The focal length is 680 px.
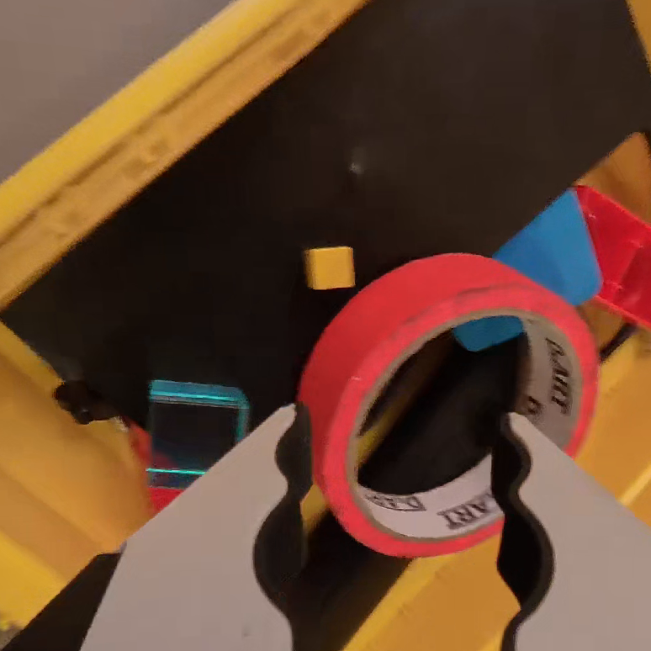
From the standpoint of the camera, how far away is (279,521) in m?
0.099

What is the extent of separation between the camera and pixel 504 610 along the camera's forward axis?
0.784 ft

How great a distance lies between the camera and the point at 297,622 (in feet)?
0.762

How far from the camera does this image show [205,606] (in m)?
0.081

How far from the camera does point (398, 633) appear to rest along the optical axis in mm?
259

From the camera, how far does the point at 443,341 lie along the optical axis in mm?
253

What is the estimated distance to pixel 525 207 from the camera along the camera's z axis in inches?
8.46

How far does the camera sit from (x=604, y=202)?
246mm
